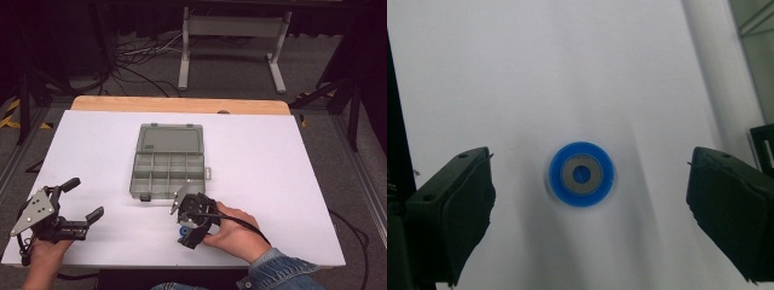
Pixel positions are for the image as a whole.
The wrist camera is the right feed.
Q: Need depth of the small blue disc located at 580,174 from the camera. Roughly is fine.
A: Estimated at 12 centimetres.
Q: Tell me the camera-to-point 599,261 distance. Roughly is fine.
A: Point 599,261 sits about 13 centimetres away.
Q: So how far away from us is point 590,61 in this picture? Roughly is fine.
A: Roughly 13 centimetres from the viewpoint.
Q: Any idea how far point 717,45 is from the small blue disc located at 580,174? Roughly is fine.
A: Best guess: 9 centimetres.
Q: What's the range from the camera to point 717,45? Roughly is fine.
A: Somewhere near 13 centimetres.
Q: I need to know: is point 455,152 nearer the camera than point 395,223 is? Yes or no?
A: no
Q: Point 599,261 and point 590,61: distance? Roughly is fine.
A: That's roughly 10 centimetres.
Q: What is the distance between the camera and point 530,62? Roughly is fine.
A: It's 13 centimetres away.
